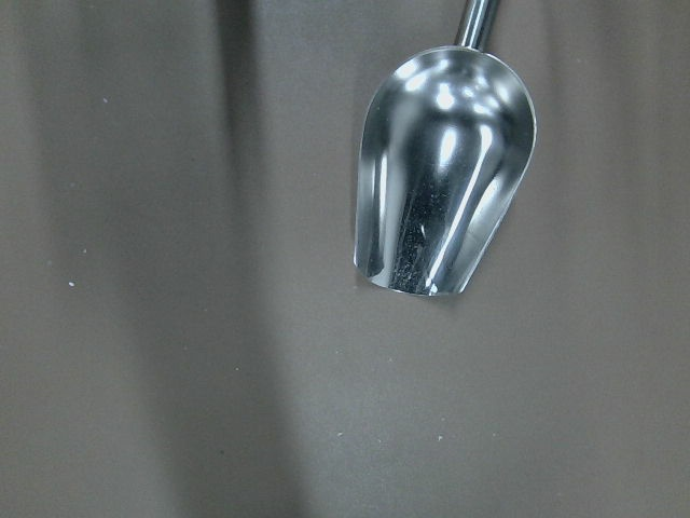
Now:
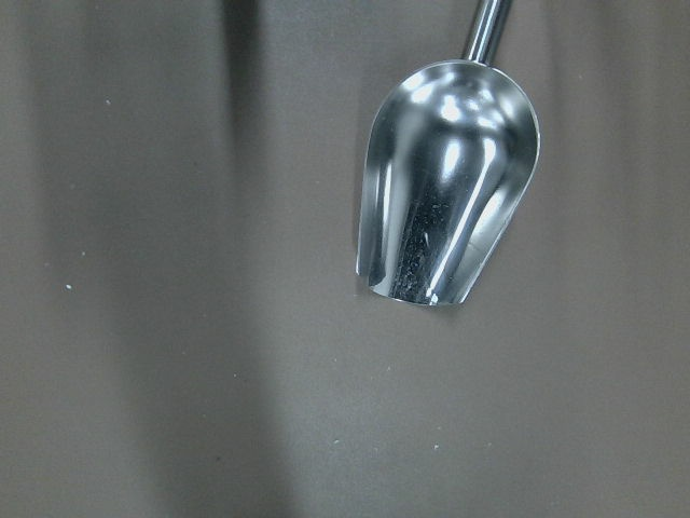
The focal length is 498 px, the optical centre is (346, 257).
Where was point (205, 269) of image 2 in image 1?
[204, 263]
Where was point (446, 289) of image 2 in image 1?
[446, 279]
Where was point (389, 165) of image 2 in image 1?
[384, 156]
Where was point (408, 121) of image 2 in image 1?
[402, 110]
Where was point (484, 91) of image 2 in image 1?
[479, 77]
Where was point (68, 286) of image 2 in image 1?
[71, 284]
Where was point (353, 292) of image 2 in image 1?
[352, 284]
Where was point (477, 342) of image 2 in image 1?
[478, 332]
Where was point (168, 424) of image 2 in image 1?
[172, 419]
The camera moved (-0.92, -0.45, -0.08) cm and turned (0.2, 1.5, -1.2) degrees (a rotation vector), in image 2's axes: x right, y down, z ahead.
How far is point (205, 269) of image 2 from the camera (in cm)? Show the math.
Same point in image 1: (204, 263)
Lens distortion: small
With the camera's turn undone = (204, 263) rotated by (-0.2, -1.5, 1.2) degrees = (190, 262)
Disparity in x = 190 - 205 = -15 px
Pixels from centre = 190 - 346 = -156 px
Depth = (focal length * move right - pixels from centre * move ahead) / disparity = (498 * (-0.92) - (-156) * (-0.08)) / (-15) = (-458.16 - 12.48) / (-15) = -470.64 / (-15) = 31.4 cm
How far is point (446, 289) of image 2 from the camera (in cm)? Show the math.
Same point in image 1: (446, 279)
Lens distortion: small
With the camera's turn undone = (446, 279) rotated by (-0.2, -1.5, 1.2) degrees = (432, 283)
Disparity in x = 432 - 446 = -14 px
Pixels from centre = 432 - 346 = 86 px
Depth = (focal length * move right - pixels from centre * move ahead) / disparity = (498 * (-0.92) - 86 * (-0.08)) / (-14) = (-458.16 - (-6.88)) / (-14) = -451.28 / (-14) = 32.2 cm
